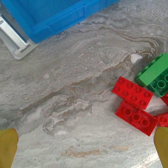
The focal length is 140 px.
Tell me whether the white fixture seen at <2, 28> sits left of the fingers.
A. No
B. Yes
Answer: B
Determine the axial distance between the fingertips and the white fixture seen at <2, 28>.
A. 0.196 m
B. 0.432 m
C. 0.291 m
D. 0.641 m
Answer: A
